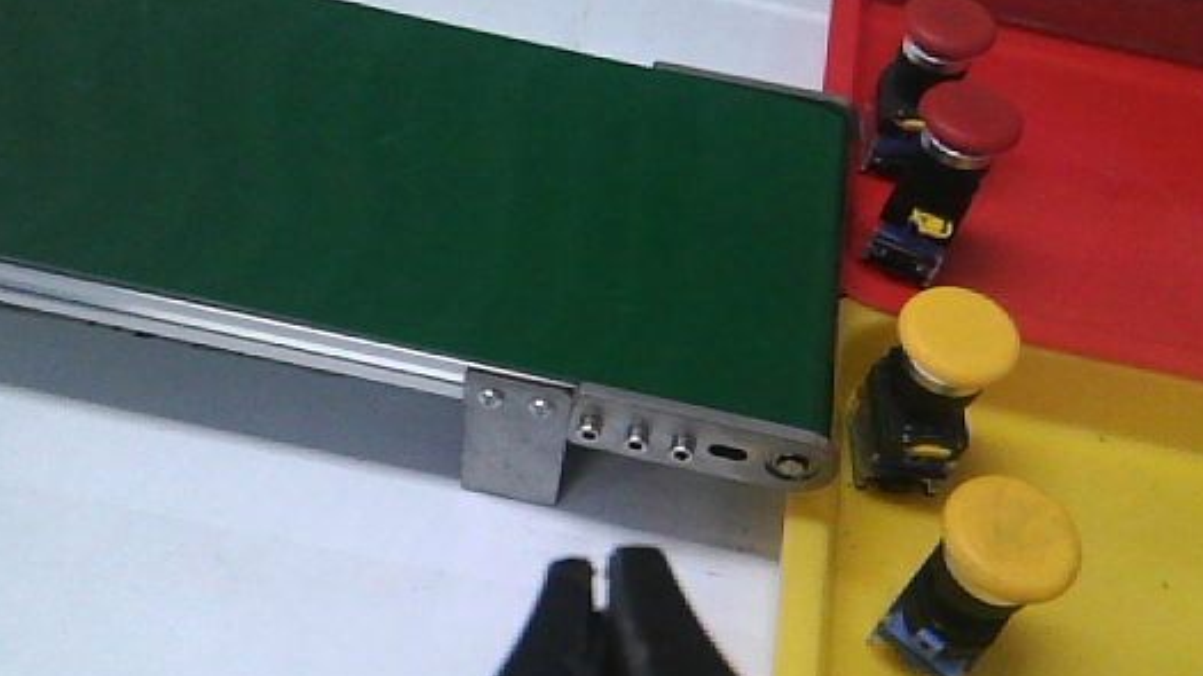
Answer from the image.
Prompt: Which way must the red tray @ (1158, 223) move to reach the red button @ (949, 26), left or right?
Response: left

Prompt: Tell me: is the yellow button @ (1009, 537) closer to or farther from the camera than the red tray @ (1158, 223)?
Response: closer

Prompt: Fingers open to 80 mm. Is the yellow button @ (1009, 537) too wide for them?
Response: no

